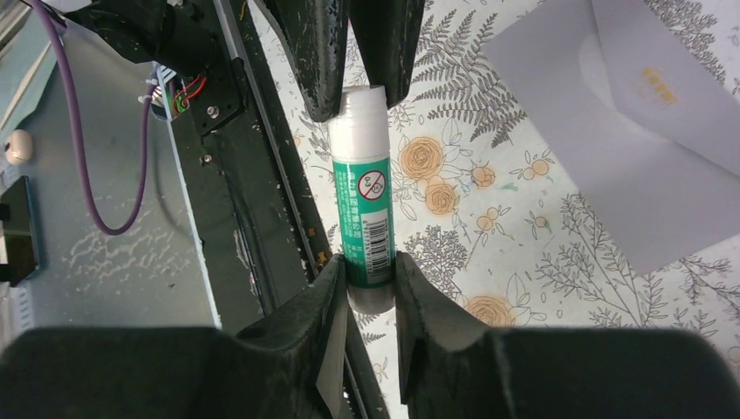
(1) Measure how far the envelope near [633, 113] and the glue stick near [358, 127] are from each other.
Solution: 25.5 cm
(2) Camera-wise, the envelope near [633, 113] or the glue stick, which is closer?
Solution: the glue stick
(3) What gripper opening do I need for the glue stick?
Solution: 1.8 cm
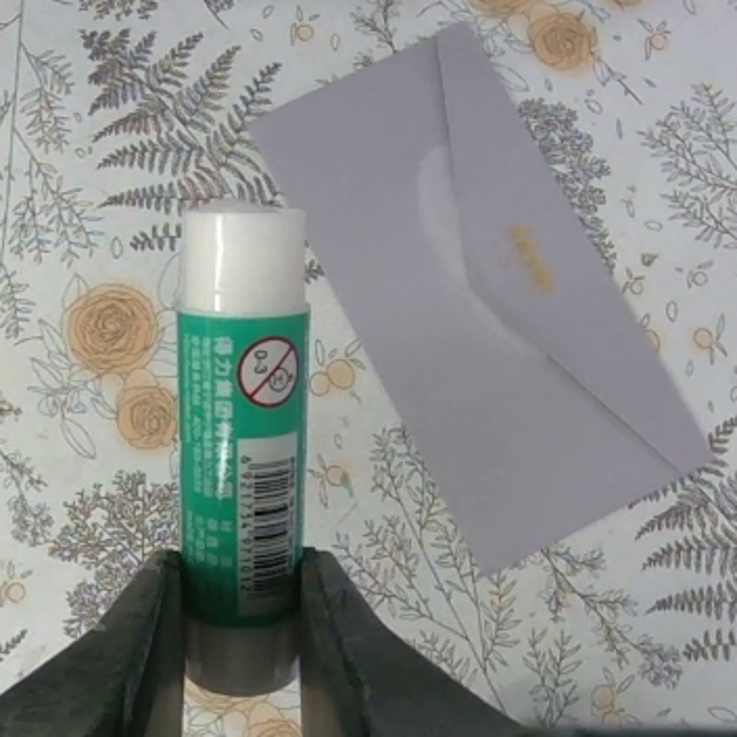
(4) Measure how far the glue stick near [241, 314] and the envelope near [529, 387] are from each other.
Solution: 28.4 cm
(5) Camera-wise, the envelope or the glue stick, which is closer?
Solution: the glue stick
(6) What gripper opening do I need for the envelope?
Solution: 10.9 cm
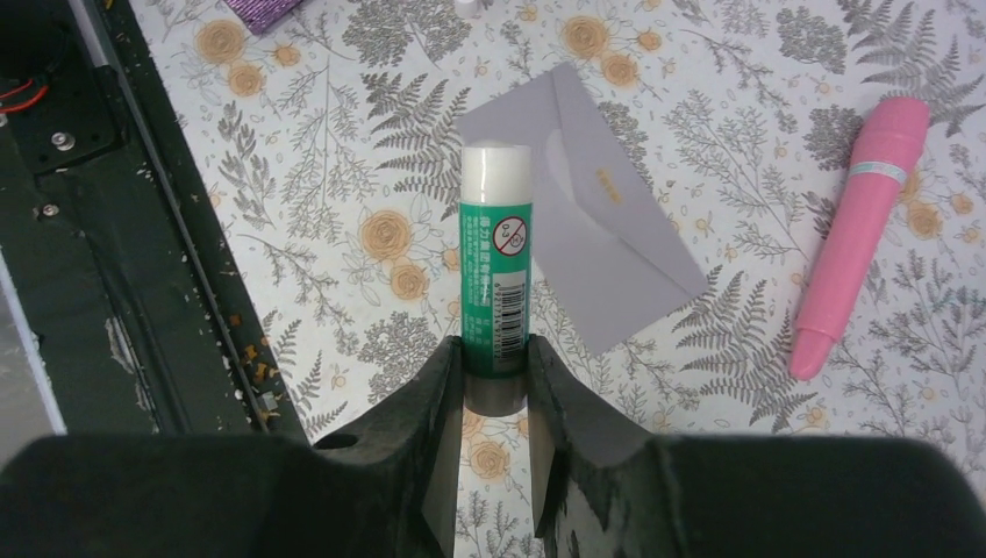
(7) Measure how far the glue stick near [498, 197] and the envelope near [624, 276] are from each other.
Solution: 29.2 cm
(8) Camera-wise, the glue stick near [498, 197] or the envelope, which is closer?
Solution: the glue stick
